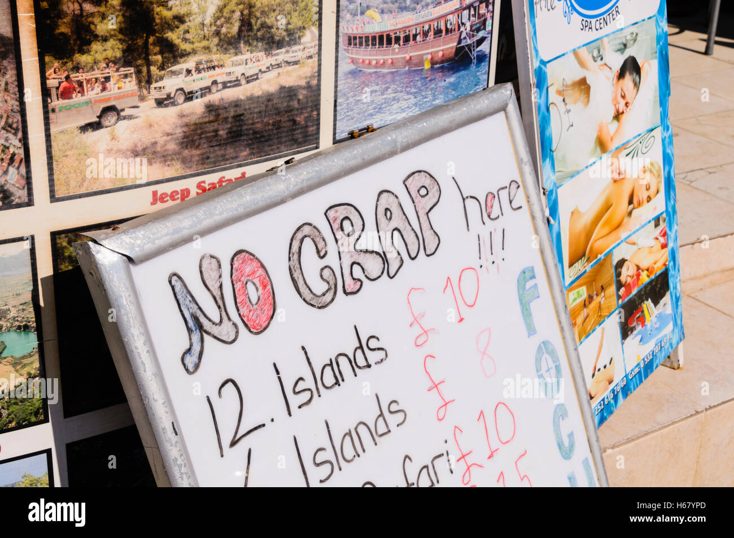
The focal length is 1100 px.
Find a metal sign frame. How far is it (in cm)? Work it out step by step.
Position in the image: (257, 201)
Opposite edges: (103, 322), (532, 168)
Size in the image = √((532 − 103)² + (322 − 168)²) = 456 px
Real size ≈ 61.0 cm
Distance = focal length × real size / size in the image = 1100 × 61.0 / 456 = 147.1 cm
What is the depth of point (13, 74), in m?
1.589
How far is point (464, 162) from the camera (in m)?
1.809
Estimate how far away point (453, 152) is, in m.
1.791
